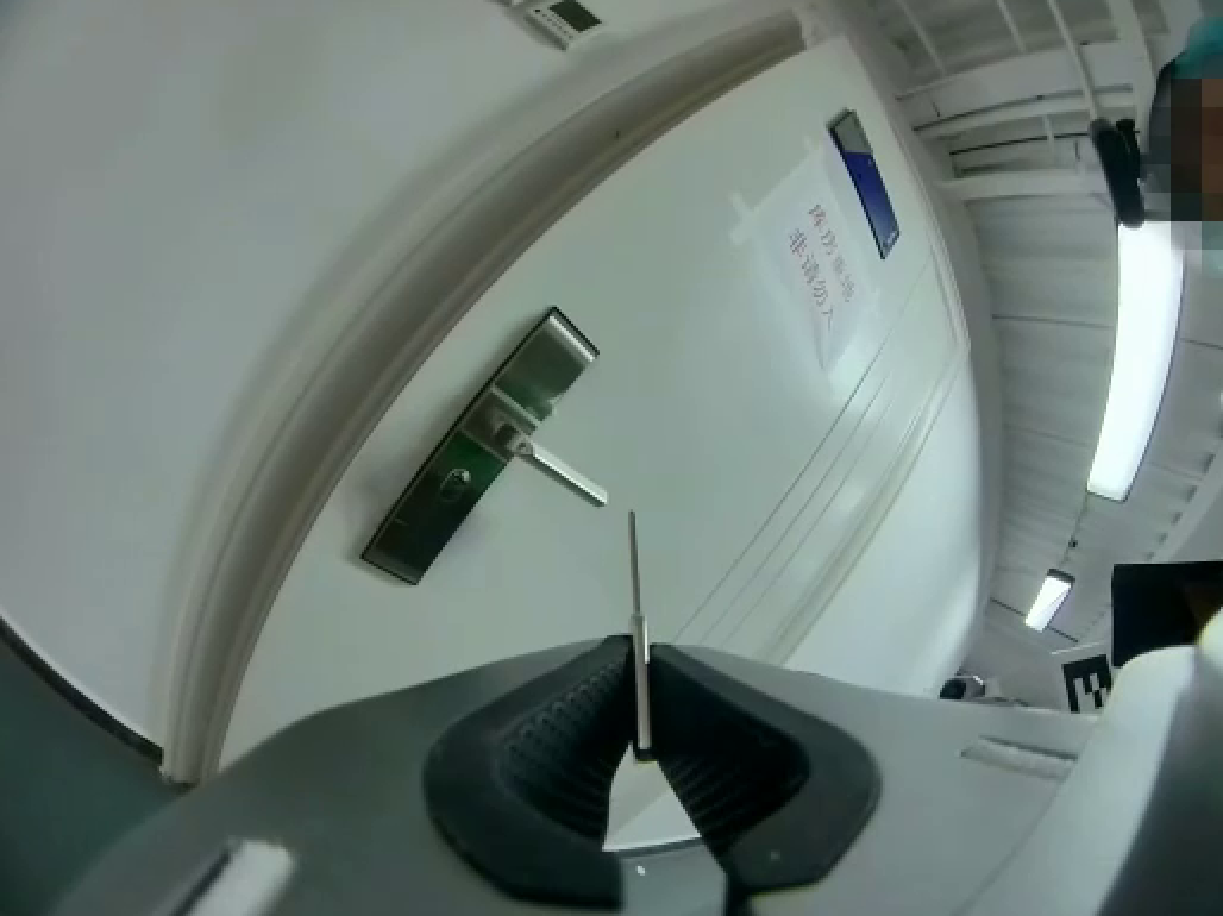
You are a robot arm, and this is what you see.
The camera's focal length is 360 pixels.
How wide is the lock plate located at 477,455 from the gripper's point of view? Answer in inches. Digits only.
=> 2.7
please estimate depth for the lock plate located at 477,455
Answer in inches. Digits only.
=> 13.3
